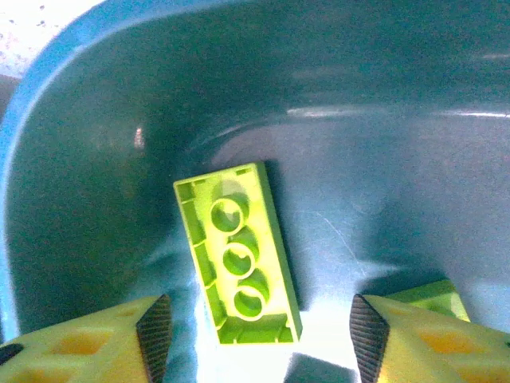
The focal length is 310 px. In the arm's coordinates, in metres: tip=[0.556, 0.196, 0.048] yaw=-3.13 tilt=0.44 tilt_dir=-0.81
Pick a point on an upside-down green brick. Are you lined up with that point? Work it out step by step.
Upside-down green brick: pixel (237, 255)
Where the gripper would land: (276, 286)
Error right in the picture ≈ -0.014 m
Error up in the picture ≈ 0.011 m
Picture right, in the arm's axes = (cos(yaw), sin(yaw)) = (cos(-3.13), sin(-3.13)) = (-1.000, -0.012)
Picture up, in the arm's axes = (-sin(yaw), cos(yaw)) = (0.012, -1.000)
Move = error right * picture right + error up * picture up = -0.014 * (-1.000, -0.012) + 0.011 * (0.012, -1.000) = (0.014, -0.011) m
Goal = tip + move = (0.556, 0.196) + (0.014, -0.011) = (0.570, 0.185) m
Distance to move = sqrt(0.014^2 + (-0.011)^2) = 0.018 m
Lined up (within 0.02 m)? 0.018 < 0.02, so yes
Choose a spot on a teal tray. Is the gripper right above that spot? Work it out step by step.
Teal tray: pixel (80, 175)
Where the gripper would land: (276, 286)
Error right in the picture ≈ -0.040 m
Error up in the picture ≈ 0.042 m
Picture right, in the arm's axes = (cos(yaw), sin(yaw)) = (cos(-3.13), sin(-3.13)) = (-1.000, -0.012)
Picture up, in the arm's axes = (-sin(yaw), cos(yaw)) = (0.012, -1.000)
Move = error right * picture right + error up * picture up = -0.040 * (-1.000, -0.012) + 0.042 * (0.012, -1.000) = (0.041, -0.042) m
Goal = tip + move = (0.556, 0.196) + (0.041, -0.042) = (0.597, 0.154) m
Distance to move = sqrt(0.041^2 + (-0.042)^2) = 0.059 m
Lined up (within 0.02 m)? 0.059 >= 0.02, so no
